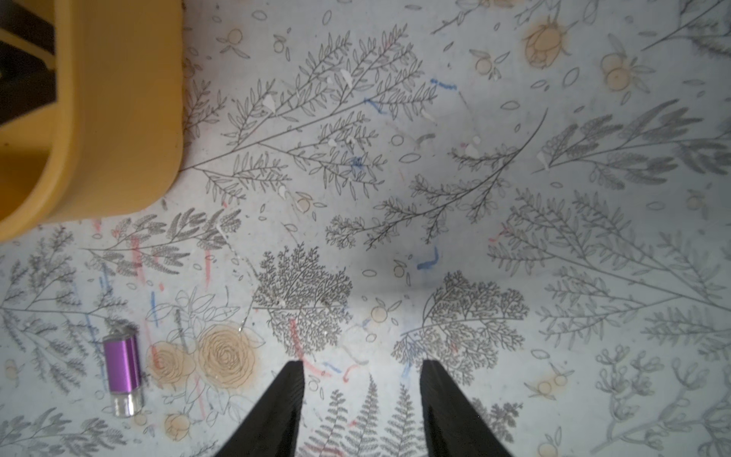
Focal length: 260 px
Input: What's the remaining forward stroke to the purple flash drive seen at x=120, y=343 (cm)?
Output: Around 5 cm forward.
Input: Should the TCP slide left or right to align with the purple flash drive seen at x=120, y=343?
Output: Left for the purple flash drive seen at x=120, y=343.
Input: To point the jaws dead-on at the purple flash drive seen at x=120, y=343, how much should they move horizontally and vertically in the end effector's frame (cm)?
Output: Shift 15 cm left and 4 cm down.
